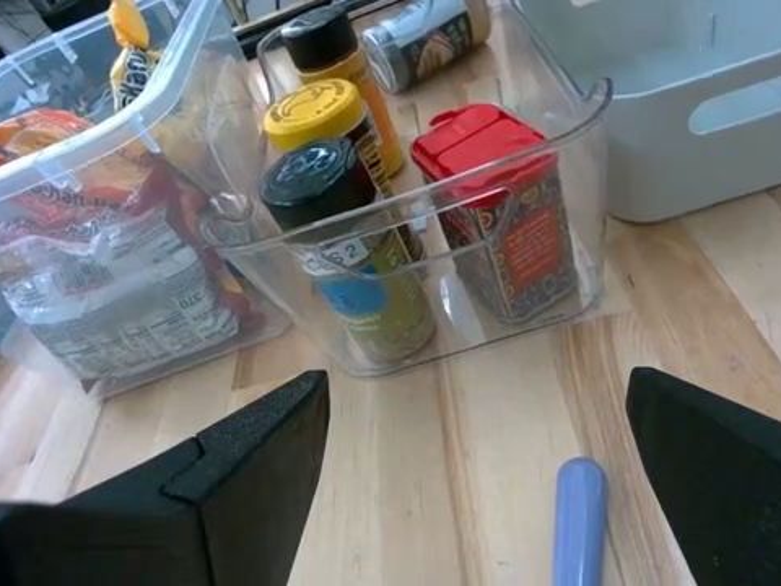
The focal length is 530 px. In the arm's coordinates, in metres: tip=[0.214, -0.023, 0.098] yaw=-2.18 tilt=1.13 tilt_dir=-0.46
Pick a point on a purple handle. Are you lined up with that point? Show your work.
Purple handle: at (581, 513)
Going straight down, the gripper lands at: (553, 555)
Offset right in the image ≈ 0.013 m
Offset up in the image ≈ 0.011 m
Image right, in the arm's axes = (cos(yaw), sin(yaw)) = (cos(-2.18), sin(-2.18)) = (-0.572, -0.820)
Image up, in the arm's axes = (-sin(yaw), cos(yaw)) = (0.820, -0.572)
Move = offset right · image right + offset up · image up = 0.013 · (-0.572, -0.820) + 0.011 · (0.820, -0.572) = (0.002, -0.017) m
Goal = tip + move = (0.214, -0.023) + (0.002, -0.017) = (0.216, -0.040) m
Distance to move = √(0.002² + (-0.017)²) = 0.017 m
Lined up (within 0.02 m)? 0.017 < 0.02, so yes
